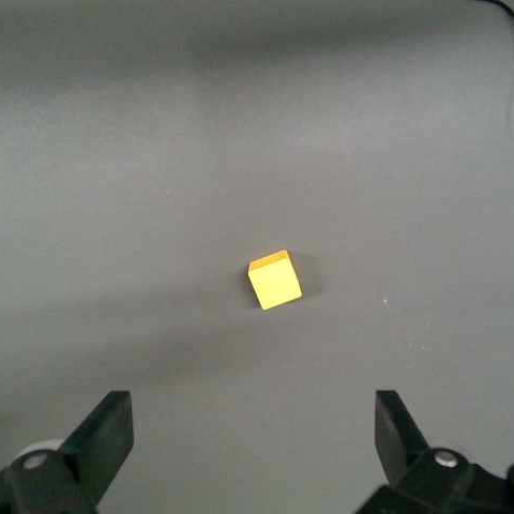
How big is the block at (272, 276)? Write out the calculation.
Physical span ≈ 6.2 cm
Edge pixels: (265, 256), (282, 303)
Span in pixels = √((282 − 265)² + (303 − 256)²) = 50 px
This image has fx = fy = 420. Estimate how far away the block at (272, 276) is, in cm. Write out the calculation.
Distance = focal length × physical span ÷ span in pixels = 420 × 6.2 ÷ 50 = 52.1 cm
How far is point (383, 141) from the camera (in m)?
0.50
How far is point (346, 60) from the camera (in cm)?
48.3
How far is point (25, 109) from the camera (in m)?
0.49
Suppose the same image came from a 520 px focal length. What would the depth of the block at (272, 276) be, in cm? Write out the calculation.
Distance = focal length × physical span ÷ span in pixels = 520 × 6.2 ÷ 50 = 64.5 cm
